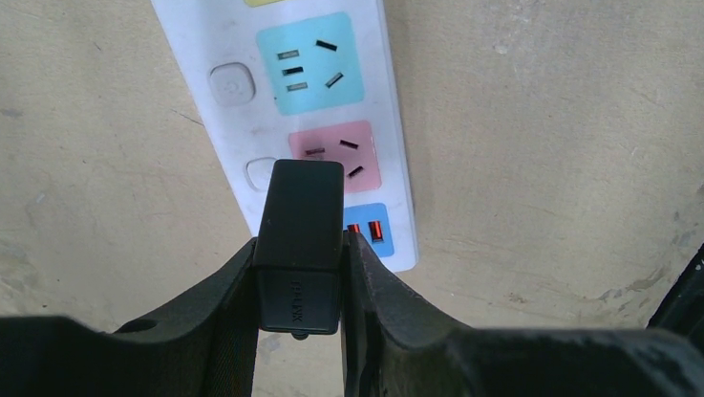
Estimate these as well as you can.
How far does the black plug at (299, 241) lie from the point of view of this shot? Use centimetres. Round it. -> Depth: 12 centimetres.
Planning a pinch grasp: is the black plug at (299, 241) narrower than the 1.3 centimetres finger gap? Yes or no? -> no
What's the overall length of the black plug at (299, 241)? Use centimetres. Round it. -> 6 centimetres end to end.
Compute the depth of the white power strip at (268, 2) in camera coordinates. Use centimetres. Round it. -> Estimated at 14 centimetres.
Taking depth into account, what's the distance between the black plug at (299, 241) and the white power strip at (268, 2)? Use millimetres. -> ~80 millimetres
